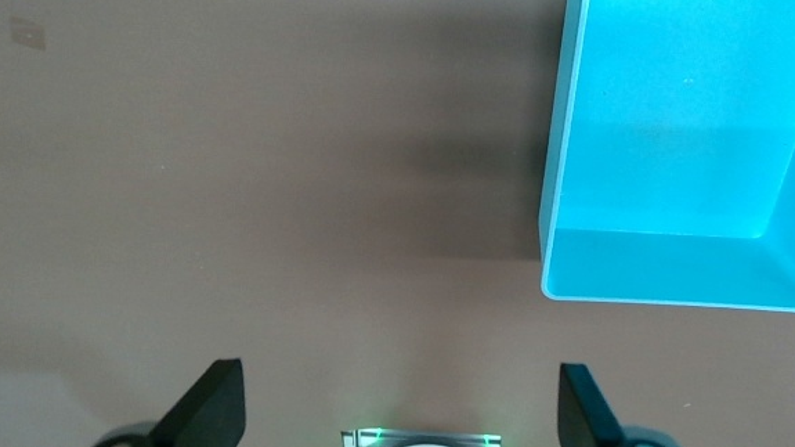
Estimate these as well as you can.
<question>Point the gripper at the blue box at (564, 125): going by the camera picture, up or down? Format: JSON</question>
<answer>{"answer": "up"}</answer>
<question>Along the direction of approach, how far does the blue box lie ahead of the tips? Use cm. Format: JSON</question>
<answer>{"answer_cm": 22.0}</answer>
<question>Check whether the blue box lies right of the TCP. Format: JSON</question>
<answer>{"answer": true}</answer>
